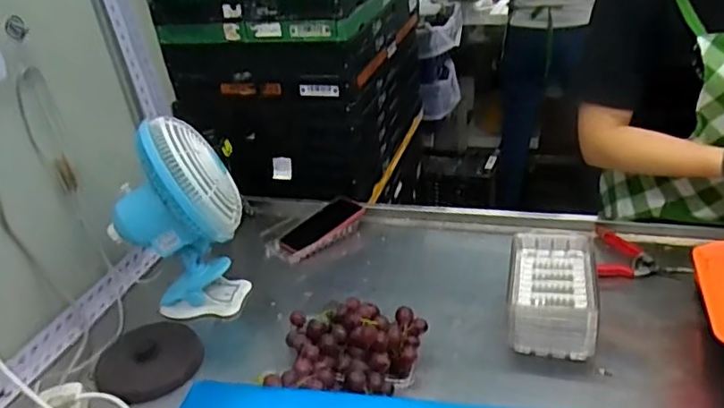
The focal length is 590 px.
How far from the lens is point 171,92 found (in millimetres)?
1129

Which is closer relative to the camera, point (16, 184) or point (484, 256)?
point (16, 184)

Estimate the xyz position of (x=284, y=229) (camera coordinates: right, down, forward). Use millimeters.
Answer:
(-147, 48, 1121)

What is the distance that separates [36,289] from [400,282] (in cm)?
56.7

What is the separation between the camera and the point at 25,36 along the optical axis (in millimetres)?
823

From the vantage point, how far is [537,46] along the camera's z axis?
2.214m

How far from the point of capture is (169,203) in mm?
803

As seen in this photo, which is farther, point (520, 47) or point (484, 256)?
point (520, 47)

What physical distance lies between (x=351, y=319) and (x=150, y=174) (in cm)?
32.9

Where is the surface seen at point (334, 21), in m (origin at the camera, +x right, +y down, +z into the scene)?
(-0.047, -0.313, 1.016)

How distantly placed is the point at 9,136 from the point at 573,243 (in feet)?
2.716

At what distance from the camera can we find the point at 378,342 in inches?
30.15

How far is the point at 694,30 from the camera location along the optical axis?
33.85 inches

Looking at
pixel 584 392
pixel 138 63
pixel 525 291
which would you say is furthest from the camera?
pixel 138 63

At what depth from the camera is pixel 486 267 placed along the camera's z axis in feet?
3.275

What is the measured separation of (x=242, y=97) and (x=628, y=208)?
29.34 inches

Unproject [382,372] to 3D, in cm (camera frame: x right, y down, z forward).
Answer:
(2.6, 21.7, 76.0)

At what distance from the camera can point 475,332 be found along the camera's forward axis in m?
0.855

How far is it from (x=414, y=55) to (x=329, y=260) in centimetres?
65.3

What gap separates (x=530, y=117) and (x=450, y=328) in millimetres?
1677

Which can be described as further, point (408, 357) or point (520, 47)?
point (520, 47)

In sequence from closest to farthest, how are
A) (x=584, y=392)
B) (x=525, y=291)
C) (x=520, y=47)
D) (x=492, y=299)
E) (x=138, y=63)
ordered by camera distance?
1. (x=584, y=392)
2. (x=525, y=291)
3. (x=492, y=299)
4. (x=138, y=63)
5. (x=520, y=47)

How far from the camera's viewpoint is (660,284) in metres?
0.916
